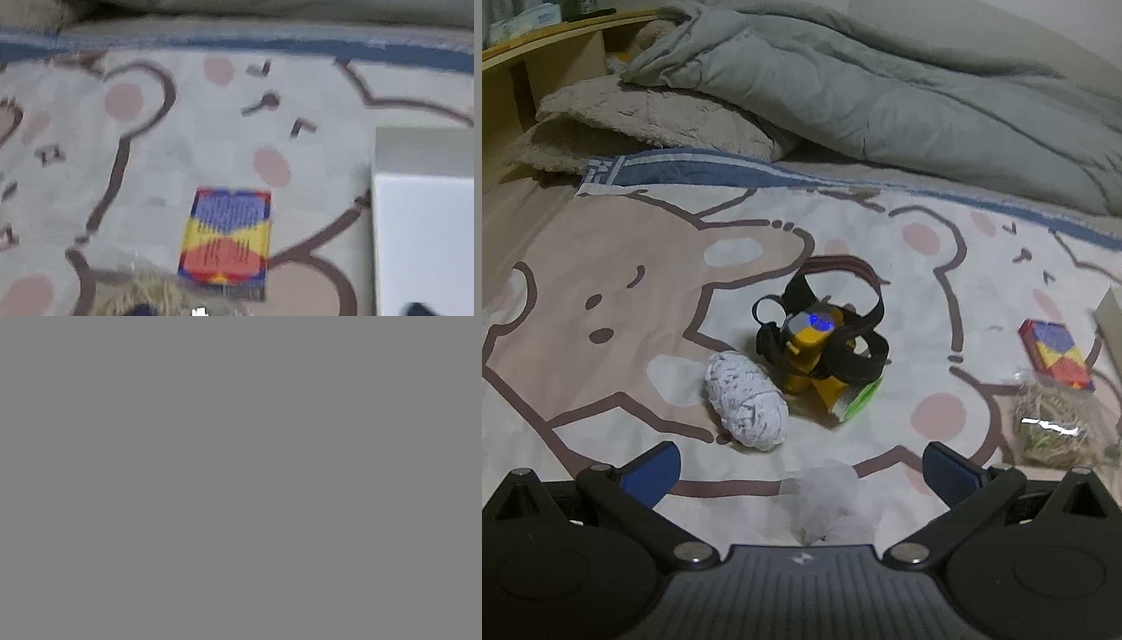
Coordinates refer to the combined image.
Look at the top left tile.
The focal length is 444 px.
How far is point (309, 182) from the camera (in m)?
0.37
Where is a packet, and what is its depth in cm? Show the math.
Pixel: (229, 242)
Endpoints: (183, 238), (268, 246)
Size in the image = √((268 − 183)² + (246 − 238)²) = 85 px
True size ≈ 6.1 cm
Distance = focal length × true size / size in the image = 444 × 6.1 / 85 = 31.9 cm
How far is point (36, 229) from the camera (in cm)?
33.0
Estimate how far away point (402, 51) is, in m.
0.50
